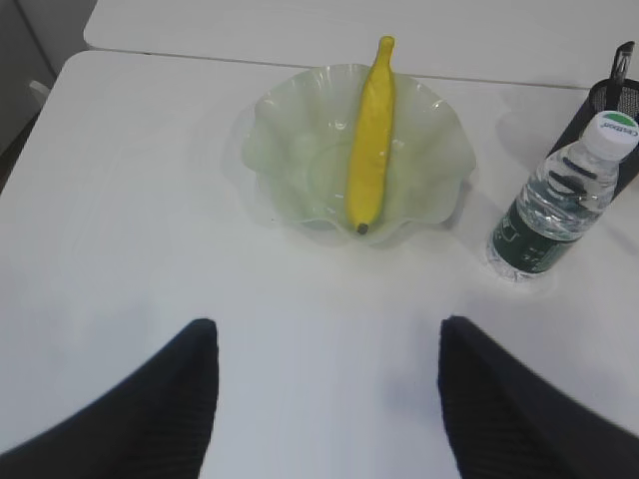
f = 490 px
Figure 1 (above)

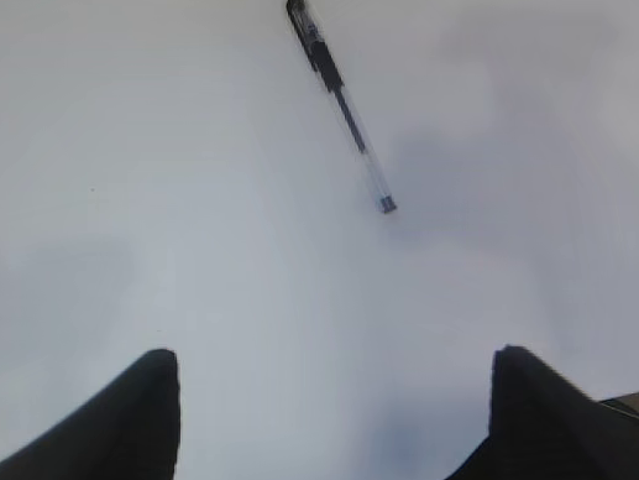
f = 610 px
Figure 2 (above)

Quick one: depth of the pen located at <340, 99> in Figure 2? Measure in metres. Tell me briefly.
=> Approximately 0.371 m.
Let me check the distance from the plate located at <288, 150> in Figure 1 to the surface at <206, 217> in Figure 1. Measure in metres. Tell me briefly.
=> Close to 0.108 m.
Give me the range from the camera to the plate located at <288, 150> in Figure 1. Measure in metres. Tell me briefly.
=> Roughly 0.504 m.
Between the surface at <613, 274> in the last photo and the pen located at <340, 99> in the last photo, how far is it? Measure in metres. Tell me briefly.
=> About 0.195 m.
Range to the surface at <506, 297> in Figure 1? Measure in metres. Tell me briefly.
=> Approximately 0.448 m.
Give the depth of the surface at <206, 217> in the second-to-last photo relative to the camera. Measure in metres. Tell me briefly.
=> 0.474 m.
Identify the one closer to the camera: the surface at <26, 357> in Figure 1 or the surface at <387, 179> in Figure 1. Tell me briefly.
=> the surface at <26, 357> in Figure 1
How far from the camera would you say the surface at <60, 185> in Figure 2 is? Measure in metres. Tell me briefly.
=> Somewhere near 0.359 m.
